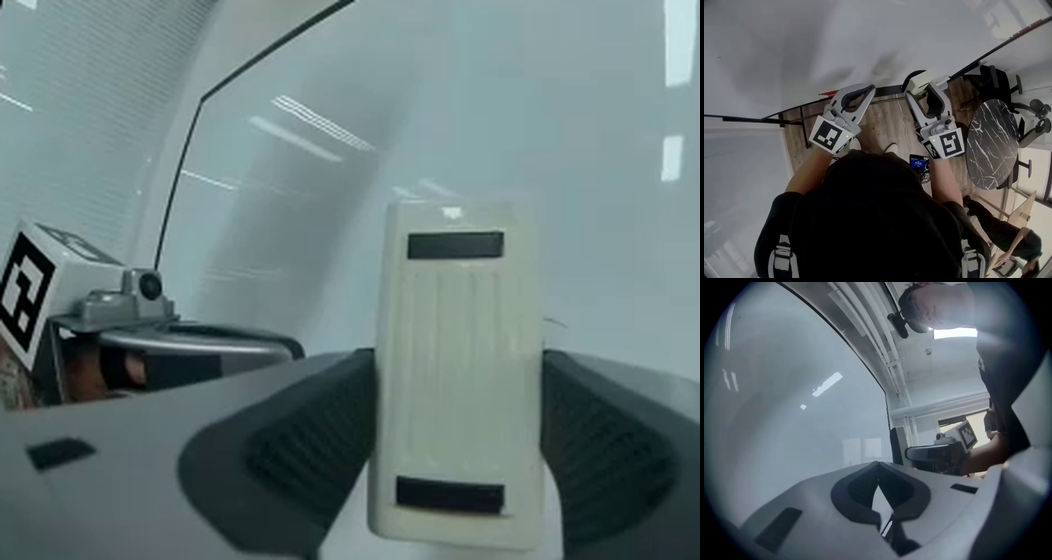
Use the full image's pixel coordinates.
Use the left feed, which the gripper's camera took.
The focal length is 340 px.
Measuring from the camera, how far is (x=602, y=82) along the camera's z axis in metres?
0.180

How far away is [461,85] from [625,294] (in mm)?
233

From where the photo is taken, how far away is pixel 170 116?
1119 mm

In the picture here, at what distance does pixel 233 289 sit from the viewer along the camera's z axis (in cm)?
51.9

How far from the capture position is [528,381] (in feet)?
0.345

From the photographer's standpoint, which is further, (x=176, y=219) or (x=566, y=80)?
(x=176, y=219)

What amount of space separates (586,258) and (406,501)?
0.595 ft

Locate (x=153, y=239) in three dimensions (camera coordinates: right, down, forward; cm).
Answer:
(-65.9, -10.5, 115.4)

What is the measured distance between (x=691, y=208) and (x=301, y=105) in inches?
18.78

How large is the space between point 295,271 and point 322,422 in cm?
32.5

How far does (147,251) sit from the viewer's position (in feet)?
3.762

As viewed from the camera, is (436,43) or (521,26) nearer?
(521,26)

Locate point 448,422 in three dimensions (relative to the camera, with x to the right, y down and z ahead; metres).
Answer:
(0.031, 0.049, 0.115)

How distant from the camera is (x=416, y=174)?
0.995ft

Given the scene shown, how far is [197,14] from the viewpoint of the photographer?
1.079m

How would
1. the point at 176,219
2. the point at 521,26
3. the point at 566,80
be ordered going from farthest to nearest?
the point at 176,219 → the point at 521,26 → the point at 566,80

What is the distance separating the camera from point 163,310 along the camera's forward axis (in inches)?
9.50
